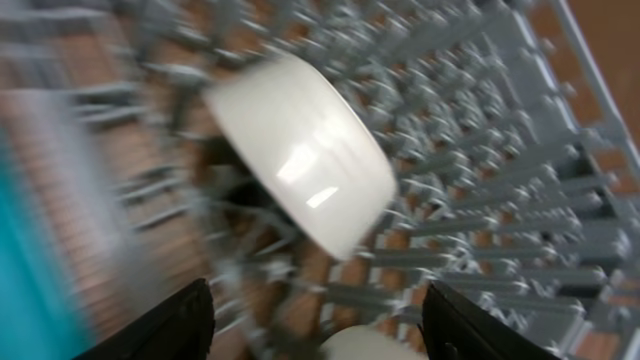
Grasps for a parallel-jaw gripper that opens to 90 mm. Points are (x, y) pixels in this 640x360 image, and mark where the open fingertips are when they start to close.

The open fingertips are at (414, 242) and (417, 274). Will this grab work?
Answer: Yes

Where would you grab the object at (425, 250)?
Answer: [[409, 238], [412, 280]]

